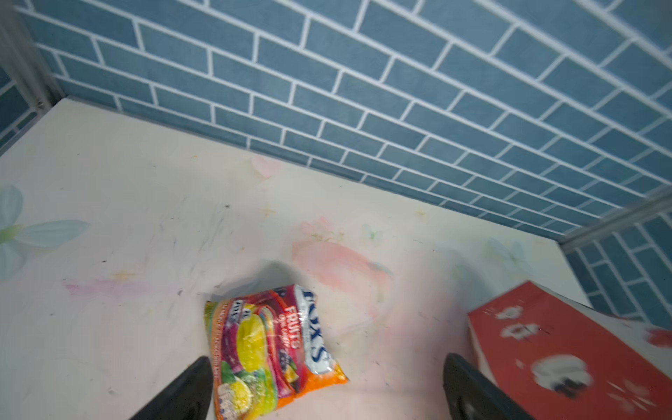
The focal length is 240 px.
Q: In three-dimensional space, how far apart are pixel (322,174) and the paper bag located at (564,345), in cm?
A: 40.4 centimetres
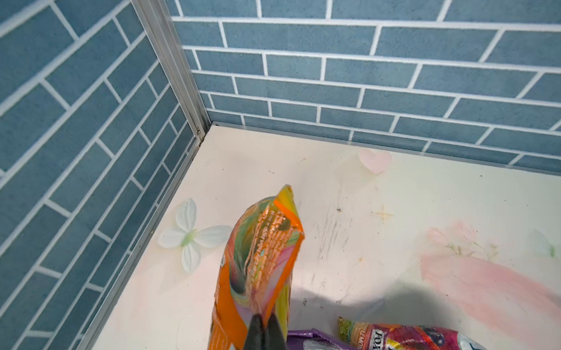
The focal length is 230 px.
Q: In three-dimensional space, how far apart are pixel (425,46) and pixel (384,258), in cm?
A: 25.5 centimetres
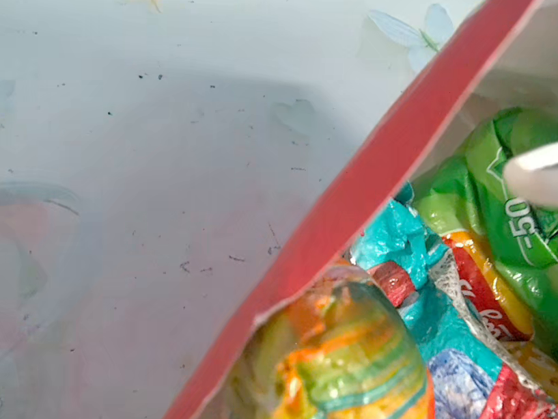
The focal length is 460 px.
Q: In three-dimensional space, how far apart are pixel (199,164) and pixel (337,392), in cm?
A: 28.8 centimetres
